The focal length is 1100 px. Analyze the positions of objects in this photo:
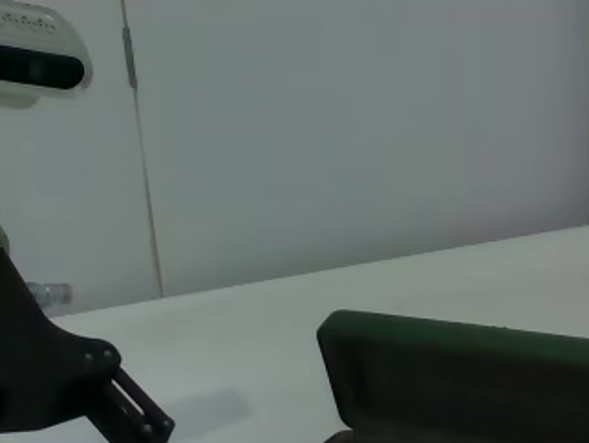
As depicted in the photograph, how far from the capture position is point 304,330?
76.5 centimetres

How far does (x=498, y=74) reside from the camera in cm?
90.0

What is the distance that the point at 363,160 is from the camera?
0.89m

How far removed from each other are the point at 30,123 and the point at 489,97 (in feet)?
1.20

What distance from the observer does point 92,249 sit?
0.84 metres

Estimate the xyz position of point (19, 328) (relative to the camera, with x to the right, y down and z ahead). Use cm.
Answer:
(-10.9, 4.3, 43.3)

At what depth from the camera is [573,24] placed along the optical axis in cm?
90.4

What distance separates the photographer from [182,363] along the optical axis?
721 millimetres

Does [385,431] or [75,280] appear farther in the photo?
[75,280]

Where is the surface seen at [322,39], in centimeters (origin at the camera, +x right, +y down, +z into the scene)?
(2.1, -13.8, 84.7)

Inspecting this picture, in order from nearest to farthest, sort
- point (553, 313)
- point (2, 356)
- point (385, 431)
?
point (2, 356) < point (385, 431) < point (553, 313)

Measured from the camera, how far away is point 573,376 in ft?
1.62

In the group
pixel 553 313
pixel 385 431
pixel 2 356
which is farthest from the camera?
pixel 553 313

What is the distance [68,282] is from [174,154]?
12.7 cm

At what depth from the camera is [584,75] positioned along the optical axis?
92.0 cm

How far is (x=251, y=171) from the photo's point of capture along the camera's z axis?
86.1 cm

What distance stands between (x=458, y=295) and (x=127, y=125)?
27.3cm

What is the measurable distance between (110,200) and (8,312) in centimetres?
39.8

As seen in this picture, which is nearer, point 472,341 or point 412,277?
point 472,341

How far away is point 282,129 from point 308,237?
93 mm

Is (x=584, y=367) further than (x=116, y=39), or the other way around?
(x=116, y=39)

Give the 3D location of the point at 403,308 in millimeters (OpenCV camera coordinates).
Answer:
(78, 62, 801)

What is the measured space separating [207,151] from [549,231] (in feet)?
1.01
